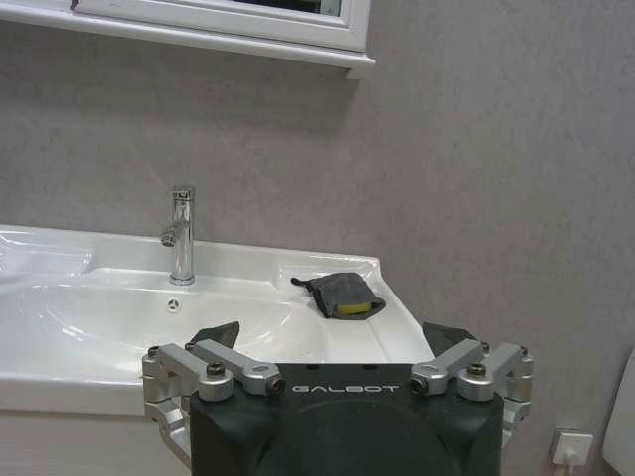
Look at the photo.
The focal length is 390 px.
> Taking 2000 millimetres as the threshold, is the point at (553, 77) beyond it from the camera? Return a boolean.
False
> the point at (208, 43) vs the point at (462, 243), which is further away
point at (462, 243)
> Calculate the distance from the point at (208, 43) to the point at (294, 16). (in mm)
150
> how far between the point at (219, 111) and the point at (553, 77)
(in mm)
701
> From this vantage point, how far off is the point at (219, 111) in mm?
772
